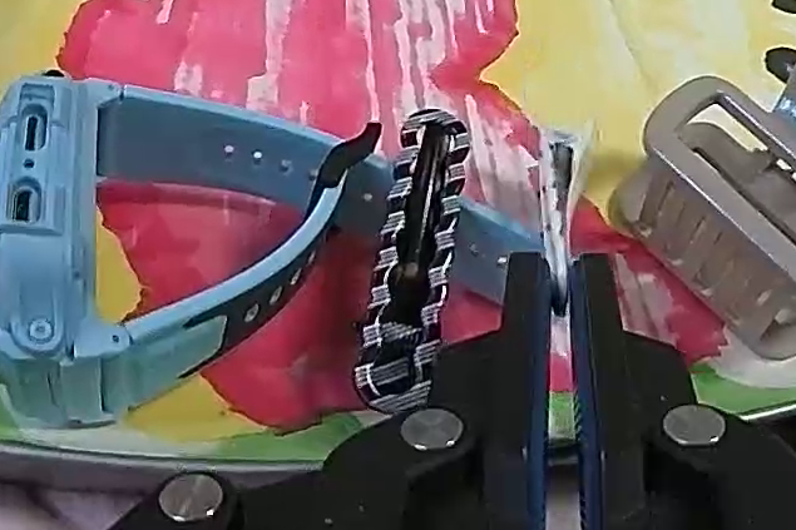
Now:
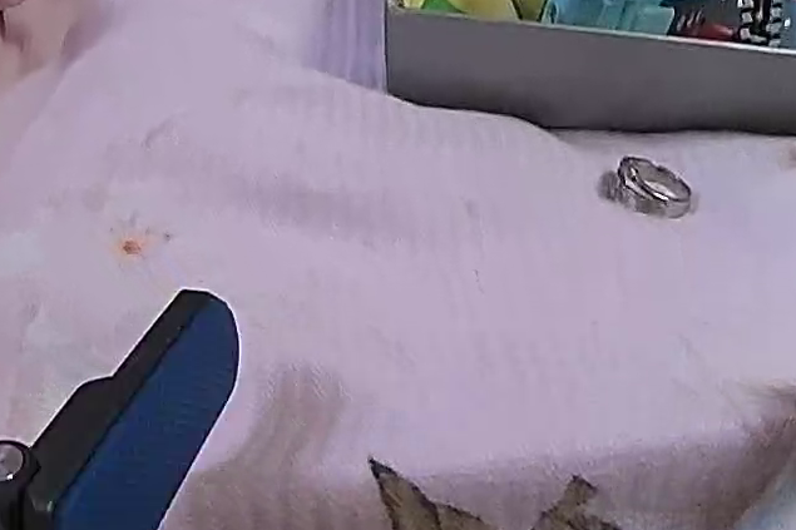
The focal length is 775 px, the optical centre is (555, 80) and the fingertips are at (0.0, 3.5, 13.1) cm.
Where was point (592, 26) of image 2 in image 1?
[35, 428]
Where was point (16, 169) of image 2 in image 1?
out of view
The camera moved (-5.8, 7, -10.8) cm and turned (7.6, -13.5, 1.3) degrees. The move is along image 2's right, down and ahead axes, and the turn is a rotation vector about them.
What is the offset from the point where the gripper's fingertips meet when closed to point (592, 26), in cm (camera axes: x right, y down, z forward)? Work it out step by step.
Match in image 1: (35, 428)
Lens distortion: large, but it mostly cancels out here
Without the rotation = (35, 428) rotated by (-7.6, 13.5, -1.3) degrees = (251, 518)
Shift in y = 518 - 26 = 492 px
Pixels from centre = 518 - 80 = 438 px
Depth = (focal length * move down - pixels from centre * move ahead) / shift = (775 * 7 - 438 * (-10.8)) / 492 = (5425 - (-4730.4)) / 492 = 10155.4 / 492 = 20.6 cm
Right of the camera = (x - centre x) * depth / focal length = (592 - 555) * 20.6 / 775 = 1.0 cm
Down from the camera = (y - centre y) * depth / focal length = (26 - 80) * 20.6 / 775 = -1.4 cm
Offset = (right, down, depth) - fingertips = (1.0, -1.4, 20.6) - (0.0, 3.5, 13.1) = (1.0, -4.9, 7.5) cm
Between the fingers? no
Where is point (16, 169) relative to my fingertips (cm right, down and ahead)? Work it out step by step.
Match in image 1: out of view, so can't triangulate
Depth: about 15.6 cm
Right of the camera: about -13.3 cm
Down from the camera: about 2.2 cm
Offset = (right, down, depth) - fingertips = (-13.3, 2.2, 15.6) - (0.0, 3.5, 13.1) = (-13.3, -1.3, 2.5) cm
Between the fingers? no
